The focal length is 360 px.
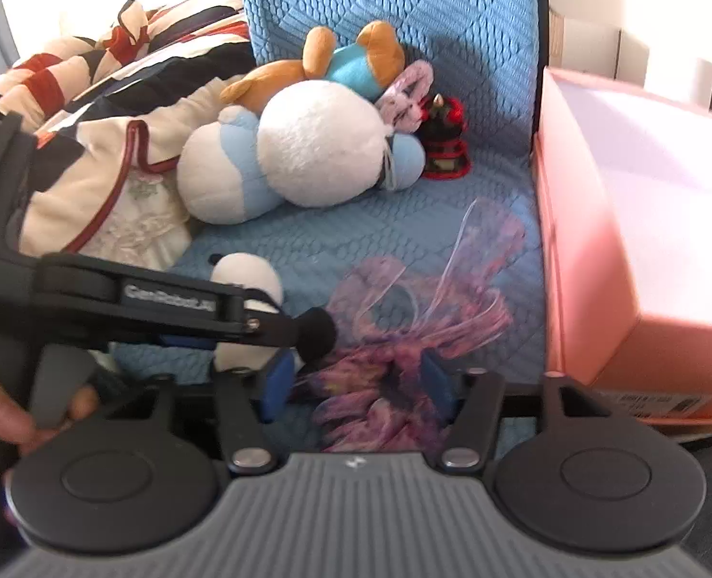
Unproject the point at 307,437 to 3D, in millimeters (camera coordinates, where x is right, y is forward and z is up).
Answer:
(-31, 210, -93)

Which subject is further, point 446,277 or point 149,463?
point 446,277

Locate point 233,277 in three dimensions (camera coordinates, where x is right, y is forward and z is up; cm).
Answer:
(-8.4, 23.6, 0.8)

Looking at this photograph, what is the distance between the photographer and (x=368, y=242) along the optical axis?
325 mm

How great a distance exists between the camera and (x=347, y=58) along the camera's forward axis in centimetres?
32.0

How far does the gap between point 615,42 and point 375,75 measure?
107.6 cm

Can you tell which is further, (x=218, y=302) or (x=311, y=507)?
(x=218, y=302)

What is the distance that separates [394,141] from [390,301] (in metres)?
0.17

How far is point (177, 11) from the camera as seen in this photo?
2.349 ft

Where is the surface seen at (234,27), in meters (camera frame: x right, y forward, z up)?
(-0.206, 0.458, 0.438)

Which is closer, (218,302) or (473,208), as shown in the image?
(218,302)

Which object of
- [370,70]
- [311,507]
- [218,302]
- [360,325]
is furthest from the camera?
[370,70]

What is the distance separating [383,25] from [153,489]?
0.40 metres

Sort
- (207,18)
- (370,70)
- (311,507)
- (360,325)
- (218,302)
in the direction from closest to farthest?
(311,507), (218,302), (360,325), (370,70), (207,18)

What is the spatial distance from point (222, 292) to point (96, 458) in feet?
0.37

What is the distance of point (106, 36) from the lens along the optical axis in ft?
2.17

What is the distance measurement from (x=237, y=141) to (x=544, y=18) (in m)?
0.35

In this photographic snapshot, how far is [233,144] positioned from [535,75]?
32.7 centimetres

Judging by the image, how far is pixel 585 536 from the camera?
1.37 inches

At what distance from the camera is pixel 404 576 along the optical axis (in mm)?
34

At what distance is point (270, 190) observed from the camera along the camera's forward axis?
0.34m

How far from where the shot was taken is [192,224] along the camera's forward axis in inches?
14.97

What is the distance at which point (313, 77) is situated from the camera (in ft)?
1.08
